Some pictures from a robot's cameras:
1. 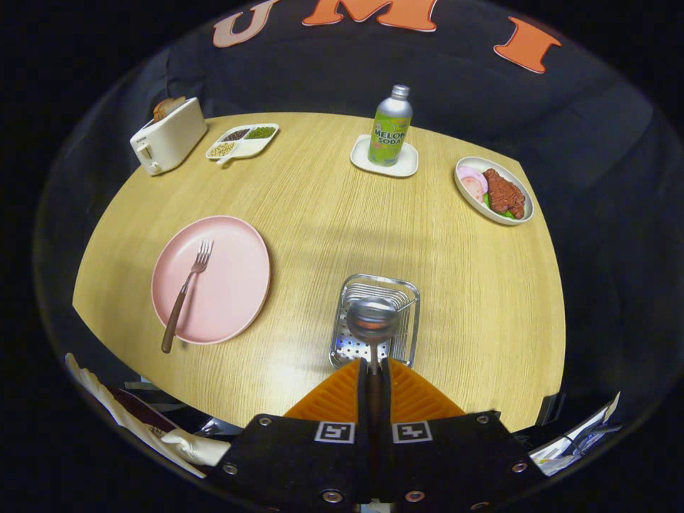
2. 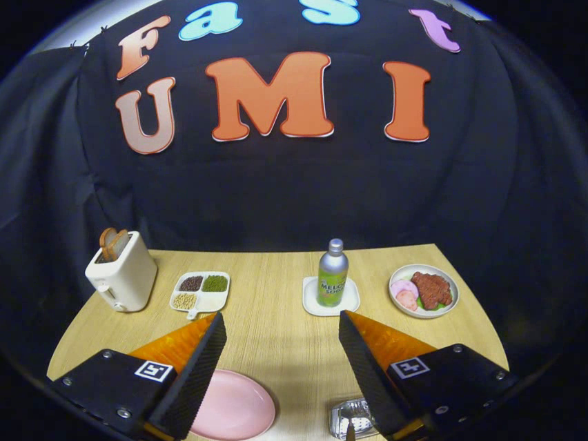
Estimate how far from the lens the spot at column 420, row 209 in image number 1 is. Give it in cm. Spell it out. Thirty-seven centimetres
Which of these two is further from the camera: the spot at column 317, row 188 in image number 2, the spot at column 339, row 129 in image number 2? The spot at column 317, row 188 in image number 2
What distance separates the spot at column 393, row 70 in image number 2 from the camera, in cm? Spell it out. Forty-six centimetres
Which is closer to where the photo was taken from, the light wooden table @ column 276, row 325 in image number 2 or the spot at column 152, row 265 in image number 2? The light wooden table @ column 276, row 325 in image number 2
